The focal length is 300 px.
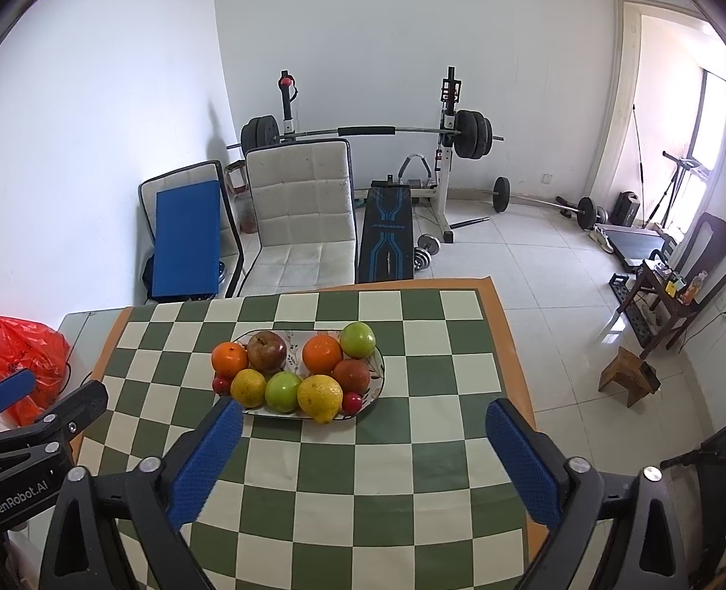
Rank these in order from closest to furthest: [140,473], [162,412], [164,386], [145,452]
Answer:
[140,473]
[145,452]
[162,412]
[164,386]

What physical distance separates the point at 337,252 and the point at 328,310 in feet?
2.042

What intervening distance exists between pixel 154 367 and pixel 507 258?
1.901 meters

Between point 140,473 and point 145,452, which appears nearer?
point 140,473

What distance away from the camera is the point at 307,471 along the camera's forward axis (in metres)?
0.360

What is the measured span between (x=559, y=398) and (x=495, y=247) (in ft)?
3.574

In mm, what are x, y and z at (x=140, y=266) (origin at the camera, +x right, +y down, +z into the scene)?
(-933, -136, 1018)

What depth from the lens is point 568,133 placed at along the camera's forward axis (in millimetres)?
1786

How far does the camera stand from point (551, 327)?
1381 millimetres

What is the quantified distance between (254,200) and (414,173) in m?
1.377

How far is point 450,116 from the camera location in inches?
61.50

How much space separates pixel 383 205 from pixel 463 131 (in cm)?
68.7

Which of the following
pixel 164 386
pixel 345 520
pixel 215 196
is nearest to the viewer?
pixel 345 520

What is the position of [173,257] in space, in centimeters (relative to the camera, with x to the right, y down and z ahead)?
(-71.6, -15.3, 97.5)

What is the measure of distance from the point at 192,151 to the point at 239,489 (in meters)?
1.680

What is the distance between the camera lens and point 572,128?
1.740 m

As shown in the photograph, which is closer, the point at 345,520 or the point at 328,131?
the point at 345,520

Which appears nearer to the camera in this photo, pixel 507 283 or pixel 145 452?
pixel 145 452

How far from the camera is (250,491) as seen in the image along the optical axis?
0.334m

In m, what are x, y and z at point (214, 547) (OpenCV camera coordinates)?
(-0.207, 0.343, 0.268)

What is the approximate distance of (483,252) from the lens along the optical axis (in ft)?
5.962

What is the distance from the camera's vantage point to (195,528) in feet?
0.929

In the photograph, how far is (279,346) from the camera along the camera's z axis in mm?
444
